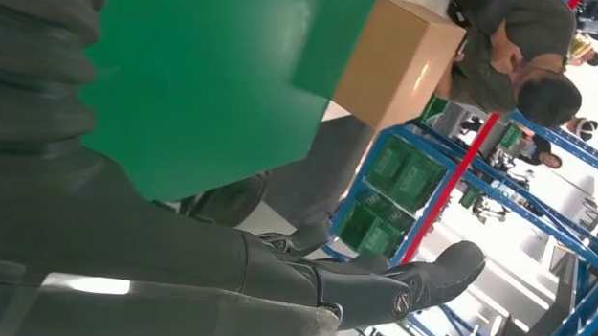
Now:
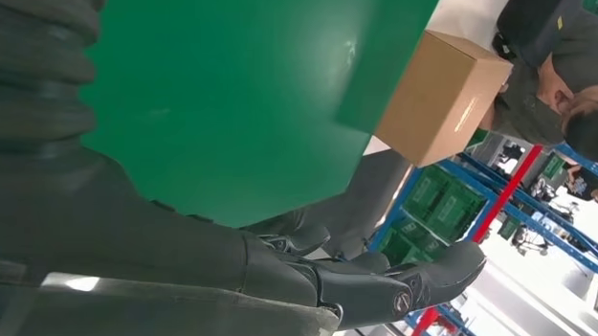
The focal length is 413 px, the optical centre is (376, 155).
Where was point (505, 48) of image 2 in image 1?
[460, 16]
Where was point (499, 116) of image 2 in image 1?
[457, 85]
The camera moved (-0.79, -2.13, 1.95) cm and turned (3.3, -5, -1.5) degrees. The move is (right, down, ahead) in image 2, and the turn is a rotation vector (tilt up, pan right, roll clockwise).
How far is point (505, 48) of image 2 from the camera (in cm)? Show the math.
Same point in image 1: (460, 16)
Lens distortion: small
With the camera's turn undone = (460, 16) rotated by (-3.3, 5, 1.5) degrees = (500, 42)
Shift in y = 42 - 48 = -6 px, too small to triangulate
Estimated depth ≈ 97.8 cm
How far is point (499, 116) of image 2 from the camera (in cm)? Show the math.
Same point in image 1: (457, 85)
Lens distortion: small
With the camera's turn undone = (457, 85) rotated by (-3.3, 5, 1.5) degrees = (496, 111)
Shift in y = 111 - 116 = -5 px, too small to triangulate
Estimated depth ≈ 156.8 cm
